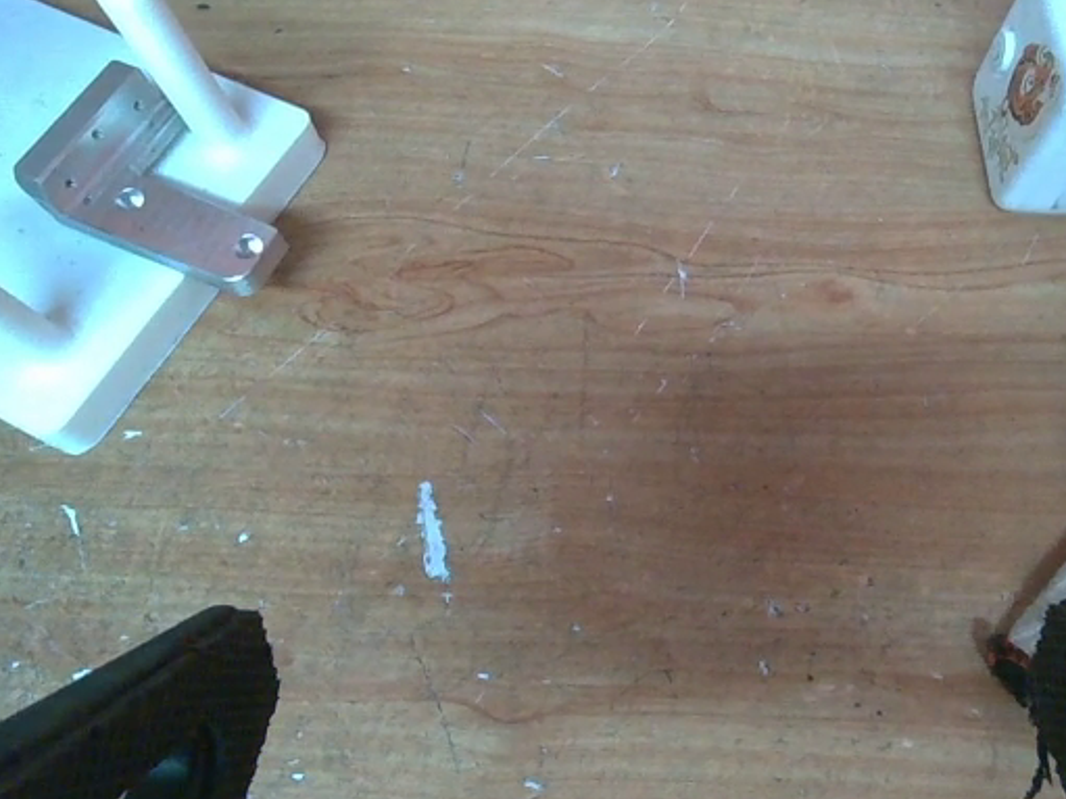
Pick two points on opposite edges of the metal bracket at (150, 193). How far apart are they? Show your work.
Actual size: about 7.5 cm
Edge pixels: (63, 112), (256, 291)
Apparent size = sqrt((256 - 63)^2 + (291 - 112)^2) = 263 px
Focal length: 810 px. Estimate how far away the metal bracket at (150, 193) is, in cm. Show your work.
Depth = focal length * actual size / apparent size = 810 * 7.5 / 263 = 23.1 cm
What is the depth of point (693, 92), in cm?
27.9
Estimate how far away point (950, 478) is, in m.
0.223
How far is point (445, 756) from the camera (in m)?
0.192
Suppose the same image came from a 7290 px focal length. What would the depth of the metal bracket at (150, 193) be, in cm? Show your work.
Depth = focal length * actual size / apparent size = 7290 * 7.5 / 263 = 207.9 cm
